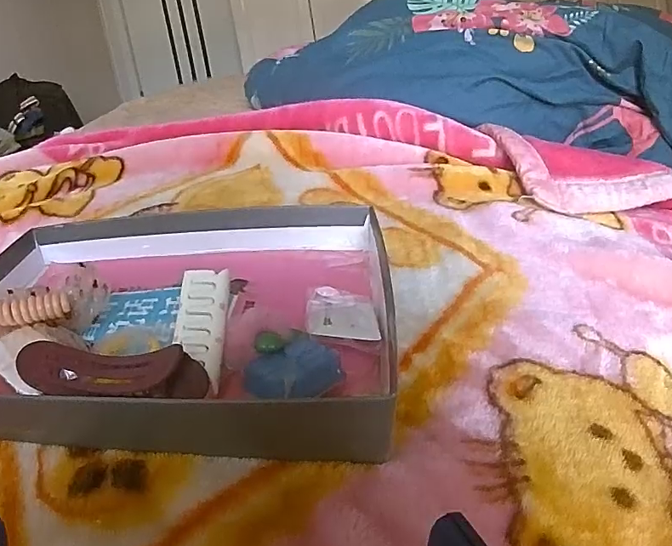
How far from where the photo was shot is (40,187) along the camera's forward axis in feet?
1.981

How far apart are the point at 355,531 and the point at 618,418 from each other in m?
0.160

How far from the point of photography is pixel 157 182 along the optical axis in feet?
2.031

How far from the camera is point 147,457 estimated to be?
0.747ft

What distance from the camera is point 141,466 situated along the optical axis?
8.76 inches

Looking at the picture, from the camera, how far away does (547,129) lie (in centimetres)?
62.7

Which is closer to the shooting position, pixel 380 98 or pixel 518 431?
pixel 518 431

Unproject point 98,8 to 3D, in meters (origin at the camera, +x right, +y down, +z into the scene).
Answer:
(-1.447, -1.866, 2.949)

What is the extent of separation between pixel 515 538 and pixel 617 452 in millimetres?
80

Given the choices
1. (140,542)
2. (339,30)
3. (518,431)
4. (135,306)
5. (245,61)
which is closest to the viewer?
(140,542)

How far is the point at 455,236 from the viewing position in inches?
17.31

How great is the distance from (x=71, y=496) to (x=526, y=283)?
328mm

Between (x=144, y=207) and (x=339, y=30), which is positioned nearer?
(x=144, y=207)

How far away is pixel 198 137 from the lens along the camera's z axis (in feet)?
2.203

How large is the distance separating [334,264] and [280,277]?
0.045 metres

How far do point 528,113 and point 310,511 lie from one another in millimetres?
575

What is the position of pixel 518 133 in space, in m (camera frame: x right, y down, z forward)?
(0.232, -0.179, 0.612)

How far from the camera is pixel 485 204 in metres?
0.493

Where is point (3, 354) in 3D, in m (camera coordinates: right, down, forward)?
(-0.197, 0.043, 0.264)

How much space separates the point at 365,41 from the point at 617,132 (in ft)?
1.205

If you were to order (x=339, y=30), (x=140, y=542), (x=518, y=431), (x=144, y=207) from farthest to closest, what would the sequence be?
(x=339, y=30) > (x=144, y=207) > (x=518, y=431) > (x=140, y=542)

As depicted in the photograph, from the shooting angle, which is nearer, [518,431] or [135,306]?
[518,431]

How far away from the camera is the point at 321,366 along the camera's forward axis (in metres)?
0.255
